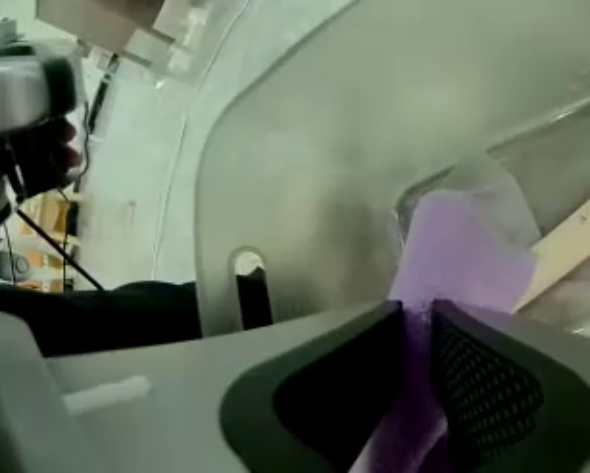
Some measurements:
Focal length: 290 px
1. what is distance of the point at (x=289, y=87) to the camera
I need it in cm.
Around 18.5 cm.
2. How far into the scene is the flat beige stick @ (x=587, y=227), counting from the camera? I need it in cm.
Roughly 17.3 cm from the viewpoint.
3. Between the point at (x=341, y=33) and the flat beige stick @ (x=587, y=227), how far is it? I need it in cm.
approx 26.3 cm
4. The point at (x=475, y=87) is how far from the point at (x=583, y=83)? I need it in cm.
12.7 cm or so.
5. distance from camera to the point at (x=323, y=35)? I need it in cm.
Around 14.4 cm.
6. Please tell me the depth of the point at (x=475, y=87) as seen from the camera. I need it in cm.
Looks like 17.9 cm.
